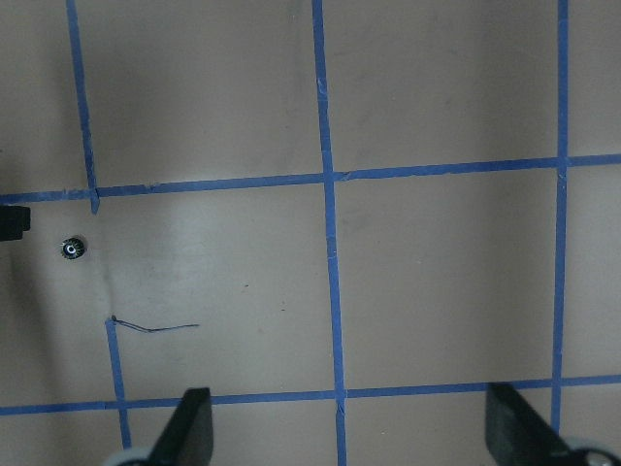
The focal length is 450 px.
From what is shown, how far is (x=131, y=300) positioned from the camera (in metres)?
0.489

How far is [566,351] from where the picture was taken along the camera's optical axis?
48.9 centimetres

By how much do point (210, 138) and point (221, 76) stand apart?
6.2cm

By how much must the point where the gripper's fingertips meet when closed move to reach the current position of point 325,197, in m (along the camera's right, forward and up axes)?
(0.002, 0.307, 0.094)

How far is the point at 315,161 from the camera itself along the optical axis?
462mm

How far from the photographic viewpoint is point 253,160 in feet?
1.518

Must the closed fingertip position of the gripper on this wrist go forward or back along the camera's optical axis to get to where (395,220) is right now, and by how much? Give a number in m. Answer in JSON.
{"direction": "forward", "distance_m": 0.310}

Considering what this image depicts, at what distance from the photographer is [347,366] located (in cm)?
49.6

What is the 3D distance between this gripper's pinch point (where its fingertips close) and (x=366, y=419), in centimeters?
38.0

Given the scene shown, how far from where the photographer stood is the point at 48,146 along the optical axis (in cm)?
46.4

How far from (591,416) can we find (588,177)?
267 millimetres

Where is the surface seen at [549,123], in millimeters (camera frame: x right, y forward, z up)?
(238, 452, 110)

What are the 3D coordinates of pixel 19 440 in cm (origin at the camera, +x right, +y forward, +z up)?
(-33.8, 51.7, -24.0)

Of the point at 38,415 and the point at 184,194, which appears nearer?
the point at 184,194

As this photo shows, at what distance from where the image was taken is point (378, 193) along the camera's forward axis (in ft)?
1.528

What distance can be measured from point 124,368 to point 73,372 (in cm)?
5.9

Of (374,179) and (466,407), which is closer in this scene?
(374,179)

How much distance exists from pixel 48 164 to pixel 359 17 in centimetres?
35.0

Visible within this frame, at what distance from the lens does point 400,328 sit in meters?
0.488

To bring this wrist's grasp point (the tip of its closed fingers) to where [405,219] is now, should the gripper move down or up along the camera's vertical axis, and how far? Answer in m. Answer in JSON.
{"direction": "up", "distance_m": 0.071}

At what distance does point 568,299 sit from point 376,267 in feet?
0.678

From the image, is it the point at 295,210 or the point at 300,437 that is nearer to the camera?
the point at 295,210

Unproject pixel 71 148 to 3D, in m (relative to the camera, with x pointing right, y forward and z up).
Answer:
(-0.248, 0.464, 0.088)

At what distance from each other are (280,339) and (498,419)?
37.4cm

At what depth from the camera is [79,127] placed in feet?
1.511
